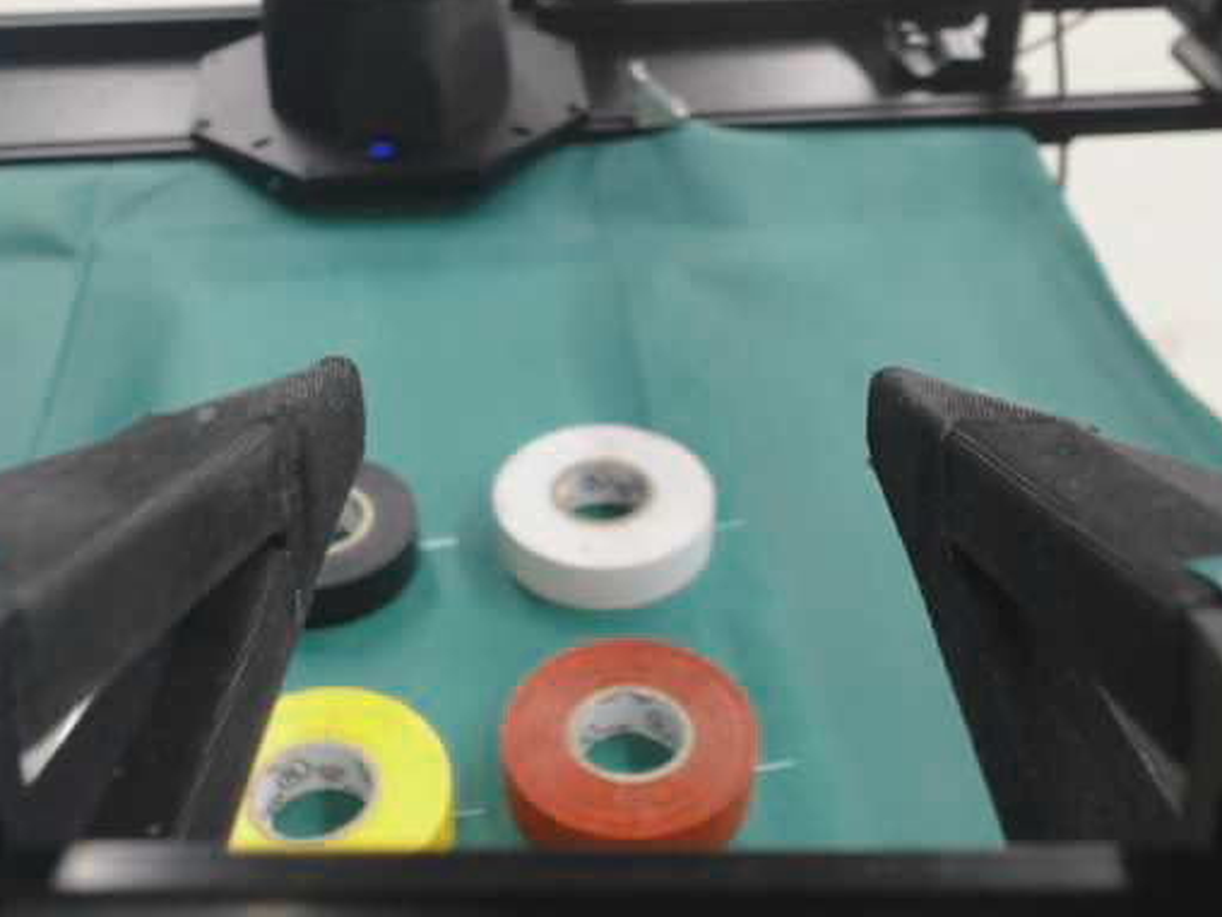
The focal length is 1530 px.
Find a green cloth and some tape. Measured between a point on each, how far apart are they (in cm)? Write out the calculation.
Green cloth: at (706, 285), depth ≈ 69.0 cm
Tape: at (645, 689), depth ≈ 45.8 cm
Offset in the image plane ≈ 13.2 cm
Depth offset = 69.0 - 45.8 = 23.2 cm
Distance = √(offset in the image plane² + depth offset²) = √(13.2² + 23.2²) = 26.7 cm
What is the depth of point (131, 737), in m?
0.121
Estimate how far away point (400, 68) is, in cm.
74.7
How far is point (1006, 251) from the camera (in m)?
0.724
